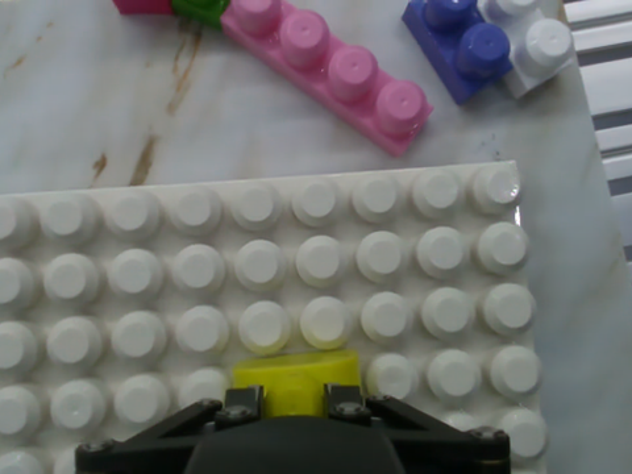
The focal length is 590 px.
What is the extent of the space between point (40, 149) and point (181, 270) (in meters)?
0.168

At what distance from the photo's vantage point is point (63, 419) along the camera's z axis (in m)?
0.251

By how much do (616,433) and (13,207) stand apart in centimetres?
34.2

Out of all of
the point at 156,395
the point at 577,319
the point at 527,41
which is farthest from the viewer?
the point at 577,319

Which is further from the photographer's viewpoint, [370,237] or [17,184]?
[17,184]

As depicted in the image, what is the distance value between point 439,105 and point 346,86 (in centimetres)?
7.0

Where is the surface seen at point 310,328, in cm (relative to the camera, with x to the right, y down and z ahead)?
(-0.2, 3.4, 22.4)

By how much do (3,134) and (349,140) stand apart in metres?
0.198

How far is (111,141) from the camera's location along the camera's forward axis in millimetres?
340

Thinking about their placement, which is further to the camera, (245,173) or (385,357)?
(245,173)

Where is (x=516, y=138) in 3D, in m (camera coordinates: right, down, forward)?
(0.119, -0.058, 0.356)

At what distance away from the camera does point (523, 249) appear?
0.231 meters

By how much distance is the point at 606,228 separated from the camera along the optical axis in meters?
0.356

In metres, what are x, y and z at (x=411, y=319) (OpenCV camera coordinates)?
(0.037, 0.032, 0.232)

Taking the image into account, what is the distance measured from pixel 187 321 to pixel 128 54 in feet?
0.635

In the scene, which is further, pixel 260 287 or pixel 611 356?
pixel 611 356

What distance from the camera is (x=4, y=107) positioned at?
0.337 m

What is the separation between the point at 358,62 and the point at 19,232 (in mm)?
184

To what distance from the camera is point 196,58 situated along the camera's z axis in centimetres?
34.6

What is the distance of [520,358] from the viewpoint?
0.230 m

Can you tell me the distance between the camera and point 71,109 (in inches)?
13.38

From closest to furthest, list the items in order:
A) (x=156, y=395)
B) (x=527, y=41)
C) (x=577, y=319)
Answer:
(x=156, y=395) < (x=527, y=41) < (x=577, y=319)

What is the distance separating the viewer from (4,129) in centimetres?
33.7
